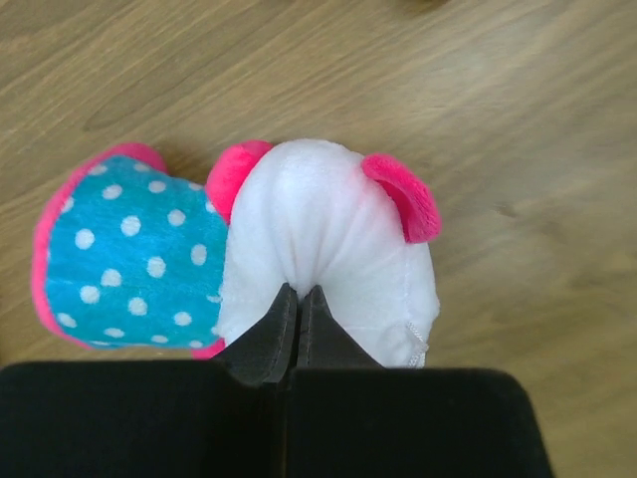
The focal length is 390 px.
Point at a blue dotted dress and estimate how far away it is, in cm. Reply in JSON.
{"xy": [137, 239], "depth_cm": 16.3}
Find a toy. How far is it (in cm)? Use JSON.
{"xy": [149, 258], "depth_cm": 16.4}
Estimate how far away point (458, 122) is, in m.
0.204
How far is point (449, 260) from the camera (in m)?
0.219
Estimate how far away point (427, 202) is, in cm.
13.6
